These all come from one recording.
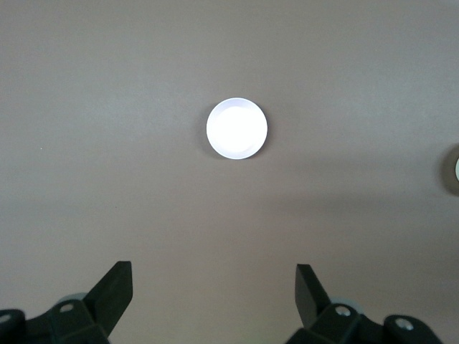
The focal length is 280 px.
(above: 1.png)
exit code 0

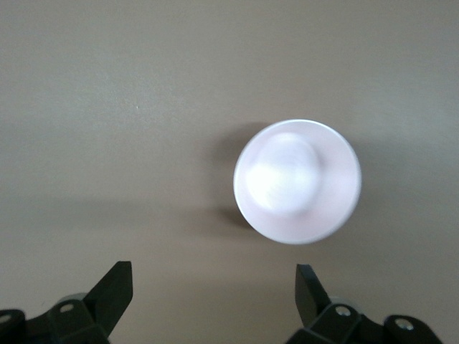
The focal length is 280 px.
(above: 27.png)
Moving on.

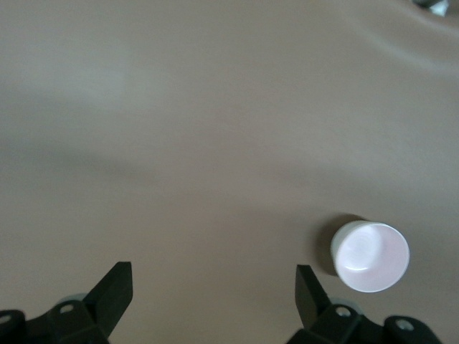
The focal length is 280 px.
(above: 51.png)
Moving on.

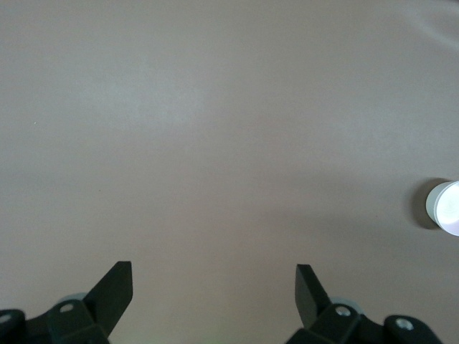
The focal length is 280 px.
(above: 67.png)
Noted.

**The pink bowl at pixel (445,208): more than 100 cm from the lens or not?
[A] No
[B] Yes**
[A]

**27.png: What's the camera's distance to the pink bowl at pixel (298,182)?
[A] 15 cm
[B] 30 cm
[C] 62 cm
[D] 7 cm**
[B]

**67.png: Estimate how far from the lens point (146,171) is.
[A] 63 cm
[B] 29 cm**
[A]

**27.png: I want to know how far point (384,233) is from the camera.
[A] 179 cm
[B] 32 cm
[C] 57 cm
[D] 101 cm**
[B]

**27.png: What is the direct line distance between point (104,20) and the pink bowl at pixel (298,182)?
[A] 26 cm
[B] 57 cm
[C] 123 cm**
[A]

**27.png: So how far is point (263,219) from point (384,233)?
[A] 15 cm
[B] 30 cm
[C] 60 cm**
[A]

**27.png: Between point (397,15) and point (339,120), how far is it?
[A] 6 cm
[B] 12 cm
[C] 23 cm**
[B]

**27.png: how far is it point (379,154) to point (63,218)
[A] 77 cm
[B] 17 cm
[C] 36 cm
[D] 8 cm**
[C]

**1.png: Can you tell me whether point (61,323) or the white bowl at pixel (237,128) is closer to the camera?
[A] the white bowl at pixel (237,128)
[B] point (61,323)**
[B]

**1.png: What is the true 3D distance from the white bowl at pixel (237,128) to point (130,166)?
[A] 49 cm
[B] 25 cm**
[B]

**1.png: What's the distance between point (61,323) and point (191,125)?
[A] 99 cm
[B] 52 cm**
[B]

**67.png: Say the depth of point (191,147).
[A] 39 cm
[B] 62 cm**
[B]

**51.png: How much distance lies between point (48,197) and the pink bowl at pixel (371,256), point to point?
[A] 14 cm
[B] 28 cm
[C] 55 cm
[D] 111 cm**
[C]

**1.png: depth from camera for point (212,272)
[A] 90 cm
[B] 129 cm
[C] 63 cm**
[C]

